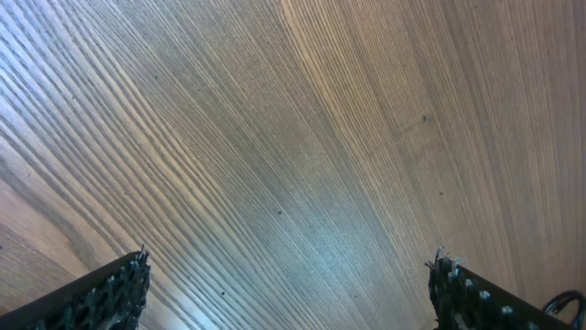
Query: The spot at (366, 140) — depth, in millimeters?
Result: The spot at (366, 140) sits about 299 mm away.
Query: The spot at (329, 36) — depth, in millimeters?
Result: The spot at (329, 36) sits about 253 mm away.
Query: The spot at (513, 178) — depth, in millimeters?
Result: The spot at (513, 178) sits about 380 mm away.
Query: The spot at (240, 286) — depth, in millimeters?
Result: The spot at (240, 286) sits about 317 mm away.
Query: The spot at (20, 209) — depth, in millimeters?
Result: The spot at (20, 209) sits about 232 mm away.
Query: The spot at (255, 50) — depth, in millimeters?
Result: The spot at (255, 50) sits about 240 mm away.
